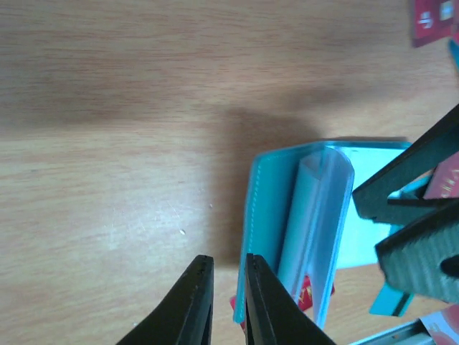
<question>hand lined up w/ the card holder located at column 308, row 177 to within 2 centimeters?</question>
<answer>no</answer>
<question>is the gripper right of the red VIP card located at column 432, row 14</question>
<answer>no</answer>
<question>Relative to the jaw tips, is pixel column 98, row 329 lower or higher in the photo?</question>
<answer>lower</answer>
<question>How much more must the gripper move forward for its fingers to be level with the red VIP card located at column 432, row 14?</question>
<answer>approx. 14.6 centimeters</answer>
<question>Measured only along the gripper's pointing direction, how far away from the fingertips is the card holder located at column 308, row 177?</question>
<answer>approx. 5.9 centimeters</answer>
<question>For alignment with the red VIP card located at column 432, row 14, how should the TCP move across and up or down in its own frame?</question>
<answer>13.5 centimeters right and 8.4 centimeters up</answer>
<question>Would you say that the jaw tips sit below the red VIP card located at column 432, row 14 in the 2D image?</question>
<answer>yes</answer>
